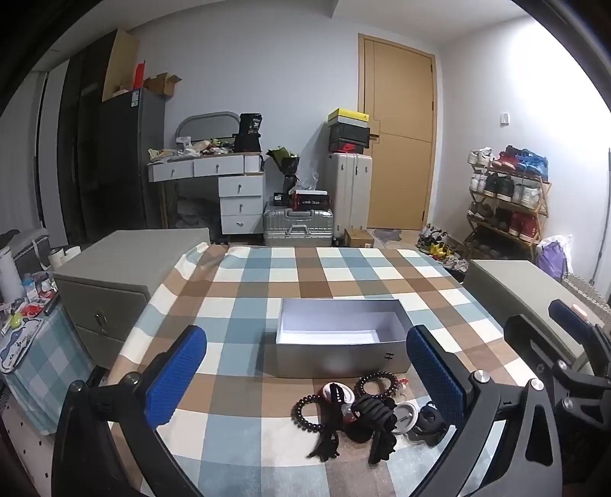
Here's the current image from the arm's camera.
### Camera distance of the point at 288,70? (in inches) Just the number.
64.9

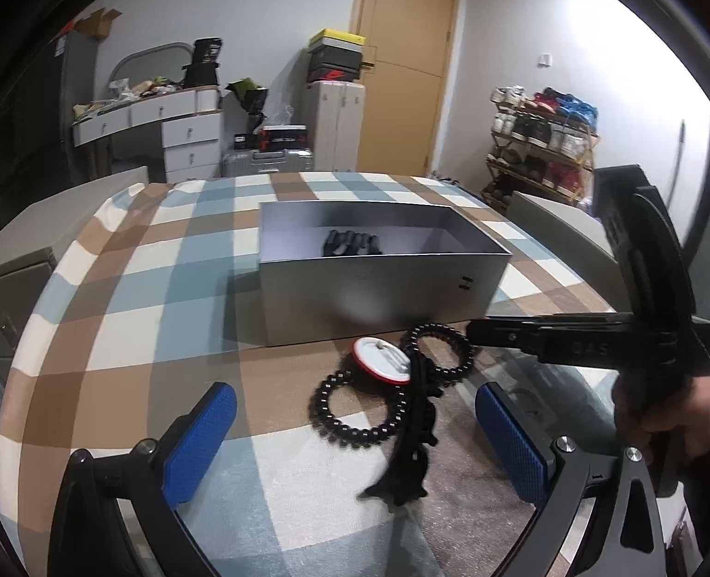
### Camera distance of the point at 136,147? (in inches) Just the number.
53.2

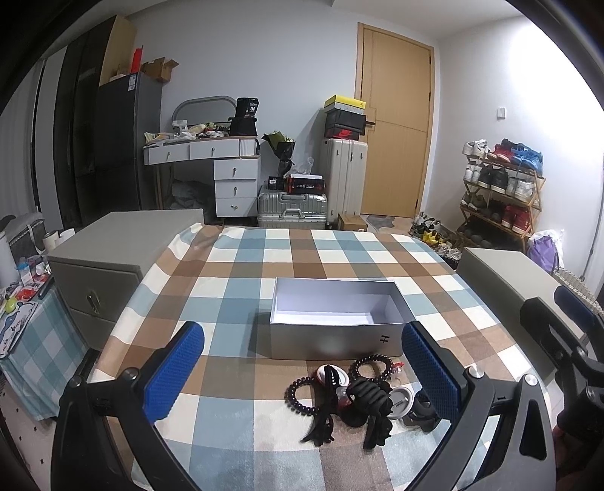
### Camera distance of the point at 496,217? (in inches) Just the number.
45.1

